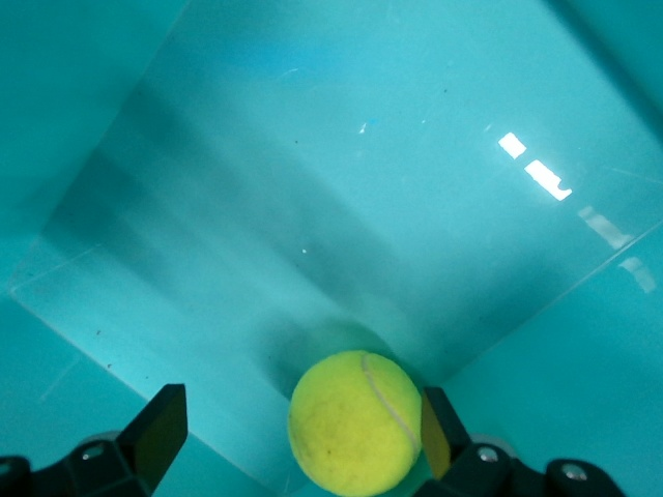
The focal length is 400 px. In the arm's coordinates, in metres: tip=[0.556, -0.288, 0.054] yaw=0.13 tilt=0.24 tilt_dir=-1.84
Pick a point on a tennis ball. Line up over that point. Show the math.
Tennis ball: pixel (355, 422)
Going straight down, the gripper lands at: (321, 330)
Error right in the picture ≈ 0.020 m
Error up in the picture ≈ -0.019 m
Picture right, in the arm's axes = (cos(yaw), sin(yaw)) = (cos(0.13), sin(0.13)) = (0.992, 0.130)
Picture up, in the arm's axes = (-sin(yaw), cos(yaw)) = (-0.130, 0.992)
Move = error right × picture right + error up × picture up = 0.020 × (0.992, 0.130) + (-0.019) × (-0.130, 0.992) = (0.022, -0.016) m
New position = tip + move = (0.556, -0.288) + (0.022, -0.016) = (0.578, -0.304) m
Length of the move = √(0.022² + (-0.016)²) = 0.027 m
Lined up to begin with (within 0.02 m)? 0.027 ≥ 0.02, so no
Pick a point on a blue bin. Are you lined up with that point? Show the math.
Blue bin: pixel (311, 176)
Going straight down, the gripper lands at: (321, 330)
Error right in the picture ≈ -0.002 m
Error up in the picture ≈ 0.082 m
Picture right, in the arm's axes = (cos(yaw), sin(yaw)) = (cos(0.13), sin(0.13)) = (0.992, 0.130)
Picture up, in the arm's axes = (-sin(yaw), cos(yaw)) = (-0.130, 0.992)
Move = error right × picture right + error up × picture up = -0.002 × (0.992, 0.130) + 0.082 × (-0.130, 0.992) = (-0.013, 0.081) m
New position = tip + move = (0.556, -0.288) + (-0.013, 0.081) = (0.543, -0.207) m
Length of the move = √((-0.013)² + 0.081²) = 0.082 m
Lined up (within 0.02 m)? 0.082 ≥ 0.02, so no
